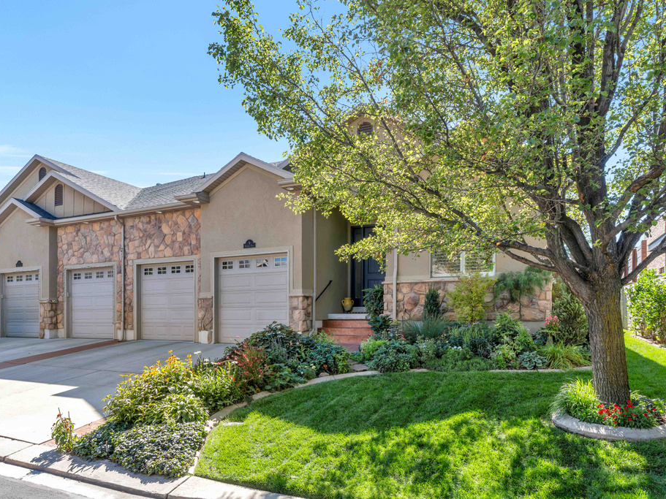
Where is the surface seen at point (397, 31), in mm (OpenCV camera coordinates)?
(621, -2106, 4036)

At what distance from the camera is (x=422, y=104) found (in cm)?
418

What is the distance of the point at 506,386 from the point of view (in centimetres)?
545

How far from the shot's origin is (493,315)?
350 inches

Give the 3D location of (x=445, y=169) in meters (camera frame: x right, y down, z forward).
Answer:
(1.17, -0.83, 4.36)

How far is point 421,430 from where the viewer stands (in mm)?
4384

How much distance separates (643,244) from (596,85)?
20.2 metres

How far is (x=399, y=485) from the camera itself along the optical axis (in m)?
3.47

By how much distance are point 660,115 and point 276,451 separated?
490 centimetres

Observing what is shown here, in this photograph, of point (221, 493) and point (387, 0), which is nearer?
point (221, 493)

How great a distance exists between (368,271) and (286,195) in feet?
19.0

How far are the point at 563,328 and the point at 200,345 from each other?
343 inches

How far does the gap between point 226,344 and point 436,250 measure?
8.12 m

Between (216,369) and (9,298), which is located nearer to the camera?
(216,369)

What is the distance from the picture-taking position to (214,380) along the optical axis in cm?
566

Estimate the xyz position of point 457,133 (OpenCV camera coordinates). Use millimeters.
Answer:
(1261, -1180, 4240)

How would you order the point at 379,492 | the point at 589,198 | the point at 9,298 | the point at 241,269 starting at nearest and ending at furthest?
the point at 379,492, the point at 589,198, the point at 241,269, the point at 9,298

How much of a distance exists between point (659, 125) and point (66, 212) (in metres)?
16.8

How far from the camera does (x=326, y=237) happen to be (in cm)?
1159

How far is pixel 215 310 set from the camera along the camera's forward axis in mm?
11715

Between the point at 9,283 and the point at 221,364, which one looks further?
the point at 9,283

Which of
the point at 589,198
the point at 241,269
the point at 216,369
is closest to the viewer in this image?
the point at 589,198

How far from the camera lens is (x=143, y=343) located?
12.3 meters
